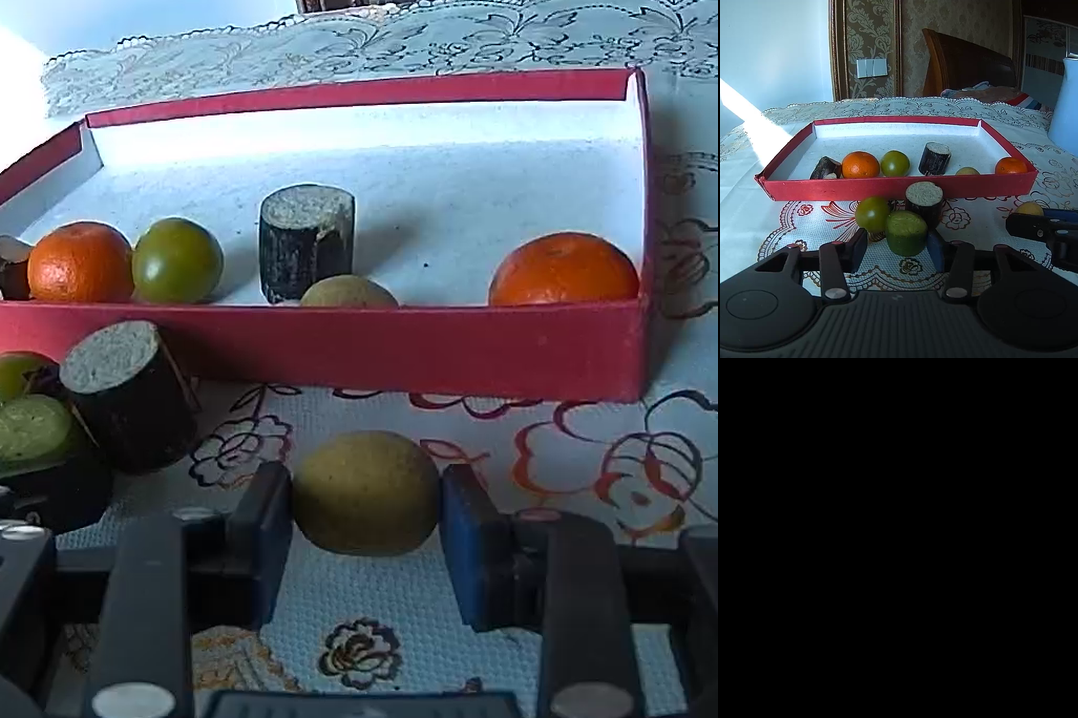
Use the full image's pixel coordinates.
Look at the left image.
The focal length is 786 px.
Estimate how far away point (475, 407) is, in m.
0.217
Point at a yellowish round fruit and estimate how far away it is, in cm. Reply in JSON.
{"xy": [367, 491], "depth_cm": 13.3}
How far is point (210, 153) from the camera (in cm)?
41.9
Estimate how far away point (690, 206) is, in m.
0.284
